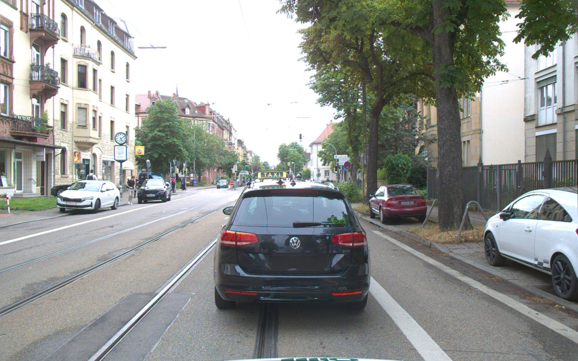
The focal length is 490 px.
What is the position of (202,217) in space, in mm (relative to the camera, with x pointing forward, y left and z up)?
(19965, 3764, -1553)

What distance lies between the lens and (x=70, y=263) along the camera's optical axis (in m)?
8.89

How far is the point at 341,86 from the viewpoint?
110 ft

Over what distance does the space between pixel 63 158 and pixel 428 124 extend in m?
29.9

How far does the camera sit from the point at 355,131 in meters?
32.4

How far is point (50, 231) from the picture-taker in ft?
48.3

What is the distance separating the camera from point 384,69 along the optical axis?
22689 mm

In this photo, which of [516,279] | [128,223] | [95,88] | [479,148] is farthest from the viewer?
[95,88]

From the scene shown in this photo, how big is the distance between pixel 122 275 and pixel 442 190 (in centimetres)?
871

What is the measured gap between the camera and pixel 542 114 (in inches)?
1090

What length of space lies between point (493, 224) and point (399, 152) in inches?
1105

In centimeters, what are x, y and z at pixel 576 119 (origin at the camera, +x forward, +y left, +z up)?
(2418, -1404, 275)

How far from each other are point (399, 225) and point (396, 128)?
23.6 meters

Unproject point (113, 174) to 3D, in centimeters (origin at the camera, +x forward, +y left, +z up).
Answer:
(5103, 1894, 30)

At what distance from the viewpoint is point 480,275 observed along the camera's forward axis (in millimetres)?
8339

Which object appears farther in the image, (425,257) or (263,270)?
(425,257)

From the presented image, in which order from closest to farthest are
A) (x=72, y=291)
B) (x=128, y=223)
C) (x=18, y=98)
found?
1. (x=72, y=291)
2. (x=128, y=223)
3. (x=18, y=98)

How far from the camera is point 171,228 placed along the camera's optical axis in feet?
49.3

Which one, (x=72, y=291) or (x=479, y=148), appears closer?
(x=72, y=291)

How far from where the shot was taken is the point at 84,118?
41.3 m

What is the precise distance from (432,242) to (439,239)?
7.1 inches

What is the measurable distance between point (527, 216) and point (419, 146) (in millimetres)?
37214

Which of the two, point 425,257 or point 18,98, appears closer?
point 425,257
